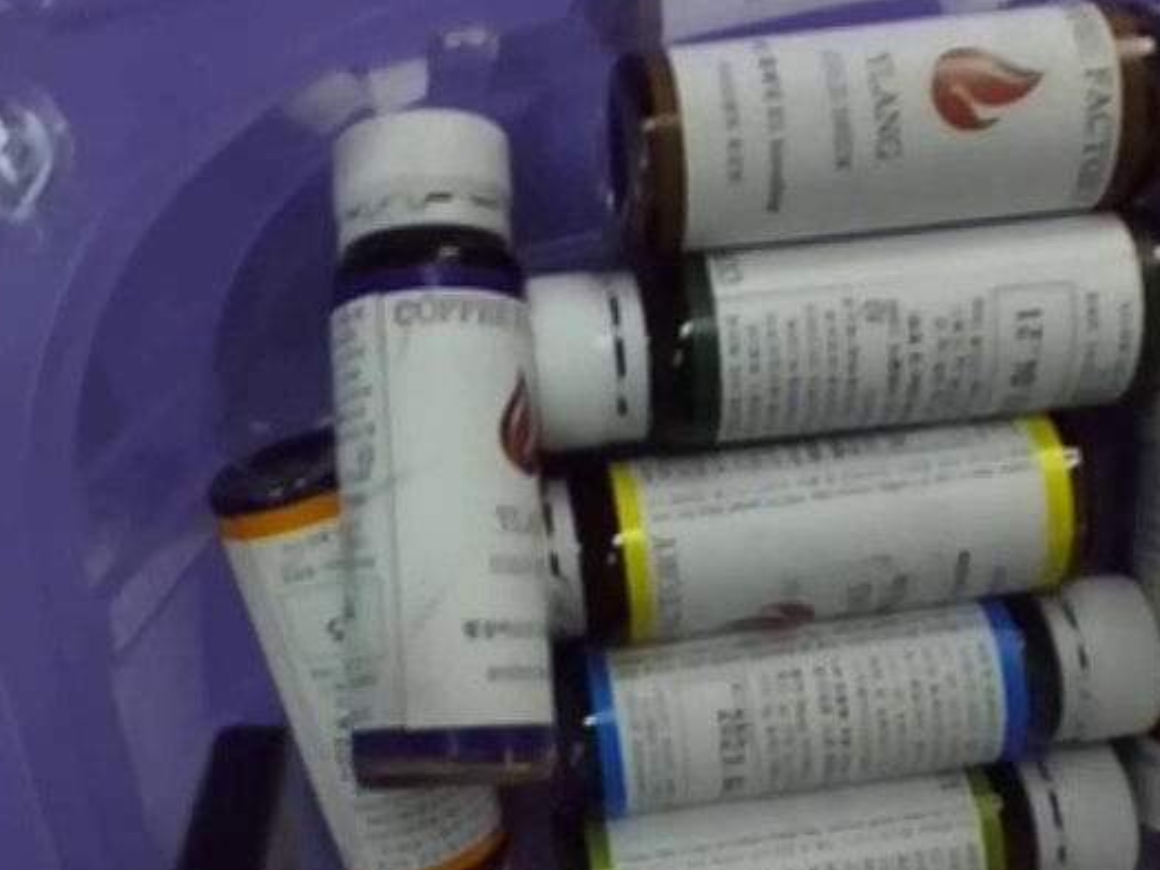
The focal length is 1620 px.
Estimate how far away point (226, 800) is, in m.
0.14
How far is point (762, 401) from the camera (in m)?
0.20
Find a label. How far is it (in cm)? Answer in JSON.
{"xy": [902, 122], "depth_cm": 18.4}
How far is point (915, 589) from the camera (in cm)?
20.4
